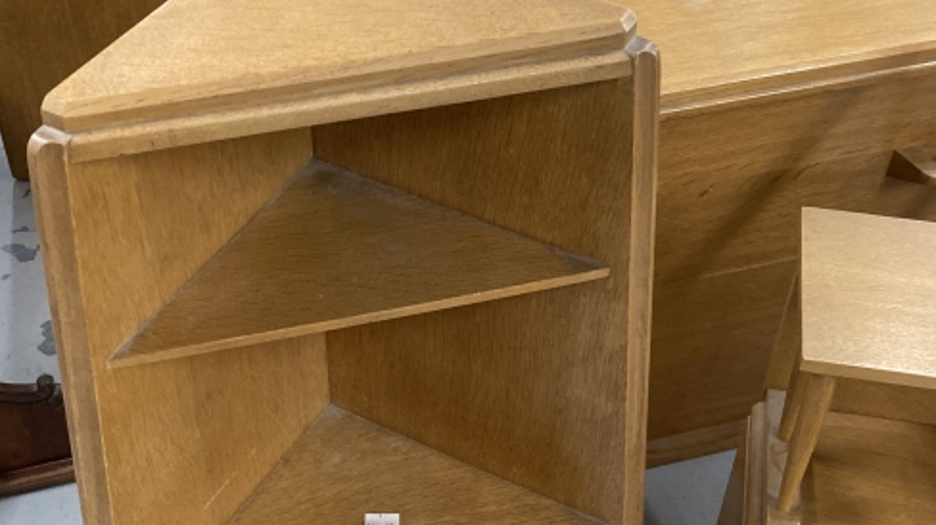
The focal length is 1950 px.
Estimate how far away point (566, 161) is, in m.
1.469
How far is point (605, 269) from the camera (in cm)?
149.3
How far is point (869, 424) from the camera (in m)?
1.685
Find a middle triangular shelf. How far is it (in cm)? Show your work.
Pixel: (344, 267)
Opposite edges: (114, 355), (605, 267)
Size in the image = √((605 - 114)² + (355 - 267)²) = 499 px
True size ≈ 38.3 cm
Depth = focal length · true size / size in the image = 1950 · 38.3 / 499 = 149.7 cm
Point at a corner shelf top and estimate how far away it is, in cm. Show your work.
Pixel: (319, 31)
Opposite edges: (48, 100), (630, 14)
Size in the image = √((630 - 48)² + (100 - 14)²) = 588 px
True size ≈ 41.4 cm
Depth = focal length · true size / size in the image = 1950 · 41.4 / 588 = 137.3 cm
